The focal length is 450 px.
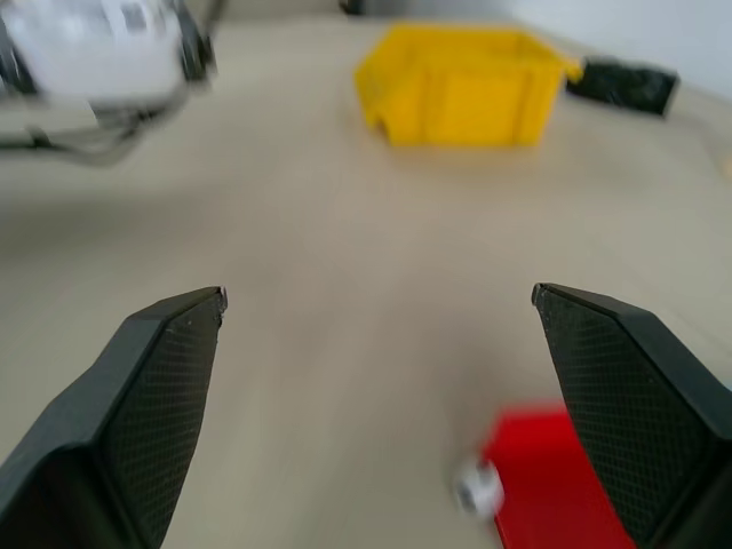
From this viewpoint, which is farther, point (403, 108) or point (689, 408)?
point (403, 108)

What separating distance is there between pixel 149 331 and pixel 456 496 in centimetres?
13.8

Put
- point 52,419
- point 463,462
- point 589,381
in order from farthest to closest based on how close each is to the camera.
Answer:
1. point 463,462
2. point 589,381
3. point 52,419

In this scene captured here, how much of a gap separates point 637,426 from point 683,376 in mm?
11

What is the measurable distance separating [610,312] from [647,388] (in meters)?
0.01

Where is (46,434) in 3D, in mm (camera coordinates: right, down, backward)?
(-39, 20, -56)

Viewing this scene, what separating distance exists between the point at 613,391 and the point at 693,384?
0.044ft

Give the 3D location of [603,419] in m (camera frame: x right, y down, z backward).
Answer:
(0.041, 0.024, -0.076)

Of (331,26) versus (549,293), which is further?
(331,26)

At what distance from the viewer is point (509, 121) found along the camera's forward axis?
0.39 m

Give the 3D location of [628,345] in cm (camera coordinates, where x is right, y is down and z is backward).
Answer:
(4.1, 1.1, -6.9)

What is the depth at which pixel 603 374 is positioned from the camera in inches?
2.97

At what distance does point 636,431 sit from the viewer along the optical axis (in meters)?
0.07

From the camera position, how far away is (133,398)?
0.197 ft

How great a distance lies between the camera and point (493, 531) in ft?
0.52

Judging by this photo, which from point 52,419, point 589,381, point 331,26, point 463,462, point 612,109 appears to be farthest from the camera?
point 331,26

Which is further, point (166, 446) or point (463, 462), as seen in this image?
point (463, 462)

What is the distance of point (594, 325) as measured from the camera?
0.08 metres

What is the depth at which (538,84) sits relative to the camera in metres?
0.37

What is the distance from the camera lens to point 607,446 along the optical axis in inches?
2.93

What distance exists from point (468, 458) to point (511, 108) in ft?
1.01

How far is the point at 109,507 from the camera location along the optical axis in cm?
5.8

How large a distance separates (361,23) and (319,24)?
0.252ft
